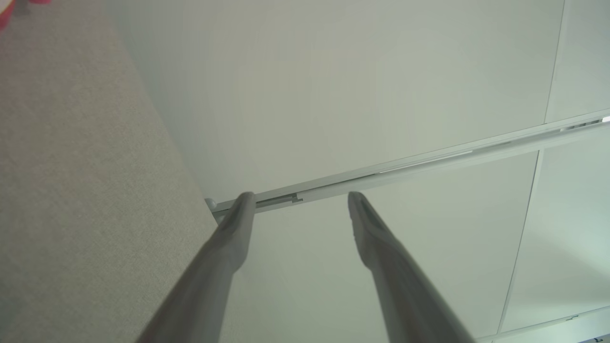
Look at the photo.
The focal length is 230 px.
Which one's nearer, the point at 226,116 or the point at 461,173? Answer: point at 226,116
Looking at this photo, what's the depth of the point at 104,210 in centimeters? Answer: 19.8
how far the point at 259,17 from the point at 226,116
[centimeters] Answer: 23.7
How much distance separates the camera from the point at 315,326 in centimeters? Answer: 101.1
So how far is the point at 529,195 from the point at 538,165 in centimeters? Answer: 11.0
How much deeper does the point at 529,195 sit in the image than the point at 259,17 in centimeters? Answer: 23.3
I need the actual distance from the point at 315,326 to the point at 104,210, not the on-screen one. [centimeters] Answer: 103.5
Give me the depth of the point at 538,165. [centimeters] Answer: 69.4
